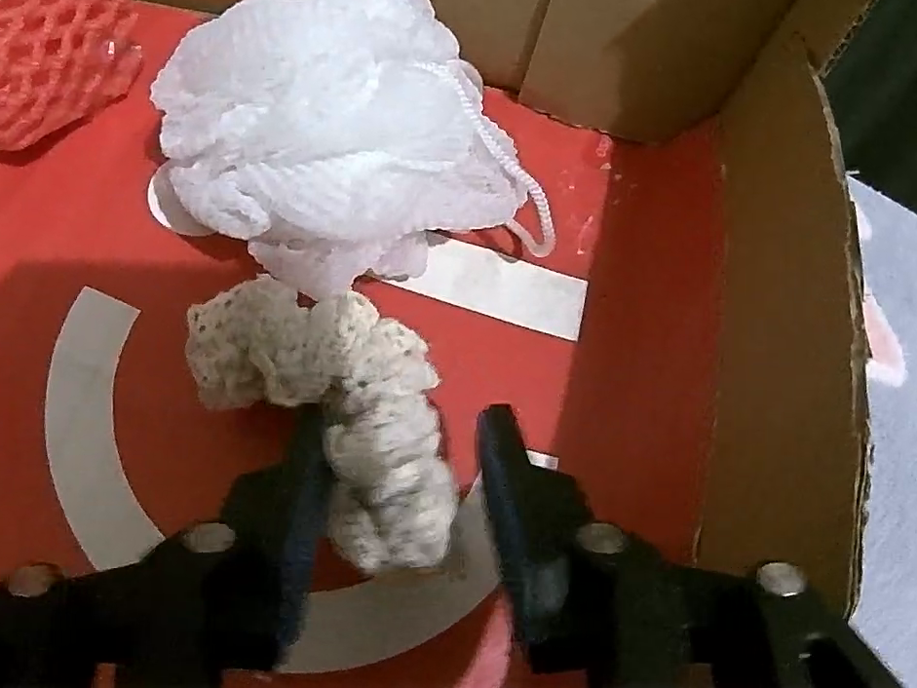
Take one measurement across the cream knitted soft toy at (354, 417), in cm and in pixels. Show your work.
Actual size: about 6.9 cm
Endpoints: (236, 287), (452, 524)
Apparent size = sqrt((452 - 236)^2 + (524 - 287)^2) = 321 px
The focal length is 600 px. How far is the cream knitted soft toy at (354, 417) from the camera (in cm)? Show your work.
Distance from the camera = focal length * actual size / apparent size = 600 * 6.9 / 321 = 12.9 cm
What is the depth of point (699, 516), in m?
0.12
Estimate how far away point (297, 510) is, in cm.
8.8
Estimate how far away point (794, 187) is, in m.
0.12
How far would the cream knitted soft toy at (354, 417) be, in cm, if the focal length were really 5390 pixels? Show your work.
Distance from the camera = focal length * actual size / apparent size = 5390 * 6.9 / 321 = 115.9 cm
